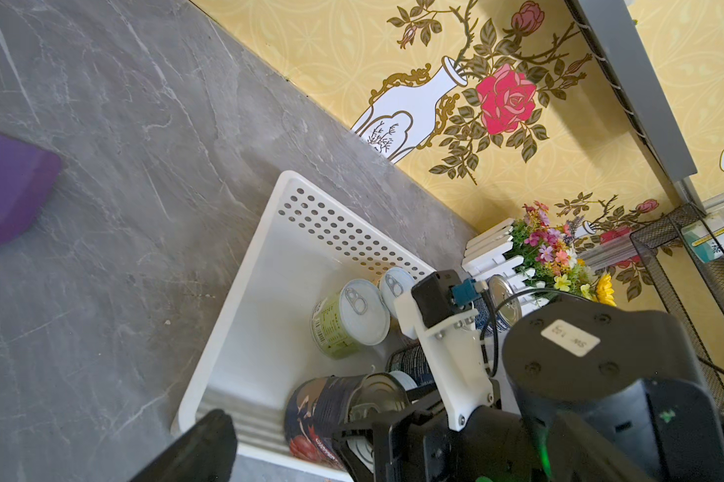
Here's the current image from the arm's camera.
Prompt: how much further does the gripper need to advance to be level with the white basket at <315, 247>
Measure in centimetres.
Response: 34.2

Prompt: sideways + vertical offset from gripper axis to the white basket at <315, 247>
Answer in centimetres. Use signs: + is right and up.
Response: [-9.6, -12.4]

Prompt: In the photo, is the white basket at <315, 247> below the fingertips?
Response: no

